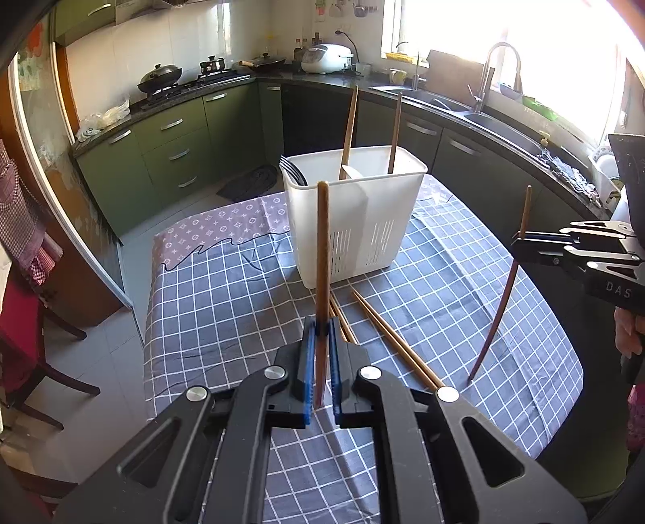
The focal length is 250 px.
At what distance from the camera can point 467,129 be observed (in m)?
0.625

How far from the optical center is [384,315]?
298mm

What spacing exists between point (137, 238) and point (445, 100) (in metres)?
2.069

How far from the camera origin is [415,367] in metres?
0.250

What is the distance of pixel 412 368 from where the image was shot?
25.2cm

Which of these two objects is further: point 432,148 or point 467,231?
point 432,148

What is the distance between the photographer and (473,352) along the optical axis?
0.846 feet

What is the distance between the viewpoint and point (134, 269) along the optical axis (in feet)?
4.036

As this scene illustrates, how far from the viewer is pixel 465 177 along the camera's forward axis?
0.741 m

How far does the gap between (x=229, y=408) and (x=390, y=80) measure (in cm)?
158.5

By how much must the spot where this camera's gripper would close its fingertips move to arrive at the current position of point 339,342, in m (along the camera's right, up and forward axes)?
(0.008, 0.003, -0.034)

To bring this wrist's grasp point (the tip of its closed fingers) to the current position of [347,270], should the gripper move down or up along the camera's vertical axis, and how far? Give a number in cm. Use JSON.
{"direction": "up", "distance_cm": 2.7}

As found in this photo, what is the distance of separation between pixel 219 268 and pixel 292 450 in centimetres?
26.3

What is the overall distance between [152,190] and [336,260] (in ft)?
5.253

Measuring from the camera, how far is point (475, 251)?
370 millimetres

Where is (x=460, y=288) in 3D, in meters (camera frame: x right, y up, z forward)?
(0.205, -0.035, 0.319)

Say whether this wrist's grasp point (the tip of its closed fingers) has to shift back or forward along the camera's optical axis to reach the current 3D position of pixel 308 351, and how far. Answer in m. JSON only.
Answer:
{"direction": "back", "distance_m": 0.038}

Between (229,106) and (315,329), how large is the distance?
1.710 meters

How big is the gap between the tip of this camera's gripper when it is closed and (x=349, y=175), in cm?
14.9

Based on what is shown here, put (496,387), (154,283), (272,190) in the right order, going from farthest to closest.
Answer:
(272,190) → (154,283) → (496,387)

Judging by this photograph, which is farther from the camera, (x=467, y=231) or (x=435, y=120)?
(x=435, y=120)

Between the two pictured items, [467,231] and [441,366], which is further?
[467,231]

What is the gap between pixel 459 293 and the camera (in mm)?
314

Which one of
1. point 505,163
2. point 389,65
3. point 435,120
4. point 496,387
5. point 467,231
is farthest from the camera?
point 389,65

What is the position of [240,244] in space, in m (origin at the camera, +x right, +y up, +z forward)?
(-0.124, 0.030, 0.375)

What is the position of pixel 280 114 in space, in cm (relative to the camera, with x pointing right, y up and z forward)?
(-25.0, 94.8, 135.1)

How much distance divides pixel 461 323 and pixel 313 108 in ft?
4.094
